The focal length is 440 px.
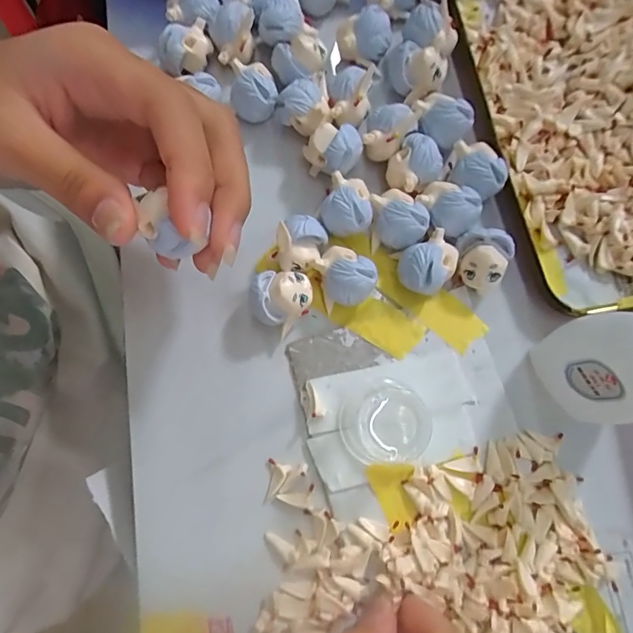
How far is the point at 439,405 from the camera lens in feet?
0.63

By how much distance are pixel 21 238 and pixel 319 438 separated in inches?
10.11

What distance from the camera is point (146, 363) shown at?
7.99 inches

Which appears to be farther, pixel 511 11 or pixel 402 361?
pixel 511 11

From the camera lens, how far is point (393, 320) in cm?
20.2

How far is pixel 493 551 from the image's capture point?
179 mm

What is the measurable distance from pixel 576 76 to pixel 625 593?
24.2 cm

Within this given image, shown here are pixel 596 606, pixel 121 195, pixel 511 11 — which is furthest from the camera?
pixel 511 11

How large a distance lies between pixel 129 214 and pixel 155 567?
0.478 feet

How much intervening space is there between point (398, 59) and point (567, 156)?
96 millimetres

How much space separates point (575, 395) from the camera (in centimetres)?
17.9

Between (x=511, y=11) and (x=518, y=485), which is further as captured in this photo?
(x=511, y=11)

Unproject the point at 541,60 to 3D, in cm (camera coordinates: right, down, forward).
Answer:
(11.5, -13.1, 22.4)

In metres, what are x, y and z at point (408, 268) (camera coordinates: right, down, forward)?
(0.041, -0.021, 0.194)

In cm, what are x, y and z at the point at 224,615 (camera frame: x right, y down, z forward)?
(-3.8, 12.3, 18.1)

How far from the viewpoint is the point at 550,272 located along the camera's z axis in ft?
0.68

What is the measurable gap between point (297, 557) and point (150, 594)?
2.49 inches

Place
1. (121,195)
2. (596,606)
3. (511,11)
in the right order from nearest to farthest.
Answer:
(121,195)
(596,606)
(511,11)

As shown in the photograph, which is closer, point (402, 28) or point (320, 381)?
point (320, 381)

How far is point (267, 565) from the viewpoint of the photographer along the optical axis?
18.5cm

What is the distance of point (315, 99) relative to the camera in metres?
0.21

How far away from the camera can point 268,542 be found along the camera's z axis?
185 millimetres

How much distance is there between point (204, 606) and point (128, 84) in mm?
197
